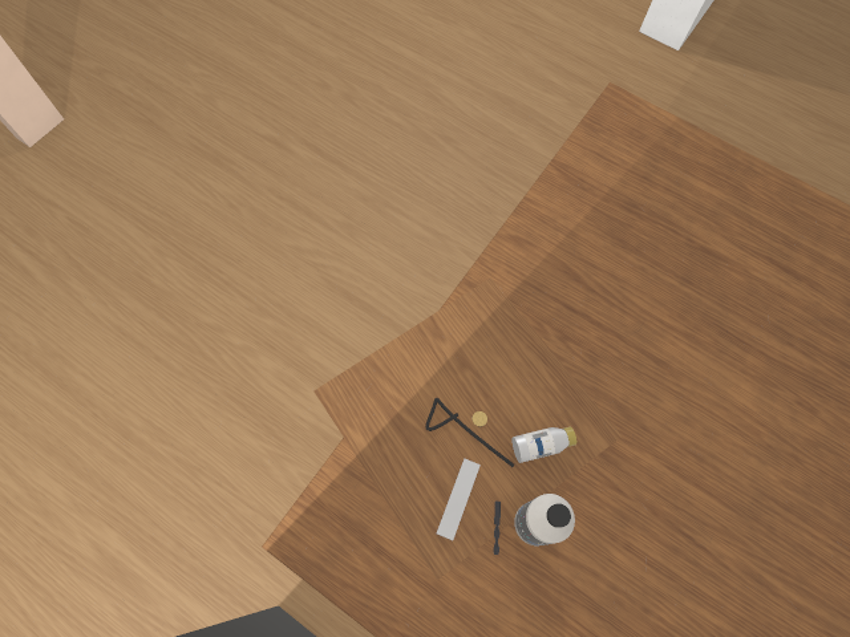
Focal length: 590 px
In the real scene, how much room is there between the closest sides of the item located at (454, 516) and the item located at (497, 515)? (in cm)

about 4.1 cm

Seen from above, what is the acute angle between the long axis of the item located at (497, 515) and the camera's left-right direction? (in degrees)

about 85 degrees

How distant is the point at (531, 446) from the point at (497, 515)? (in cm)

about 12.1 cm

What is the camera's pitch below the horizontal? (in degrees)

about 67 degrees

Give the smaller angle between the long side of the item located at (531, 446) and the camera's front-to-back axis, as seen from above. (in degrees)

about 72 degrees

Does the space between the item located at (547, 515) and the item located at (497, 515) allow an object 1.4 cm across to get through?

yes

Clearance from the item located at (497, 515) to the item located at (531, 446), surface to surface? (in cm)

about 6.9 cm

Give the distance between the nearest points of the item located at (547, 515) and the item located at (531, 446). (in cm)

about 6.0 cm

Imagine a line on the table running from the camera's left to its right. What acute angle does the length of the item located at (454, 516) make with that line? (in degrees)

about 68 degrees

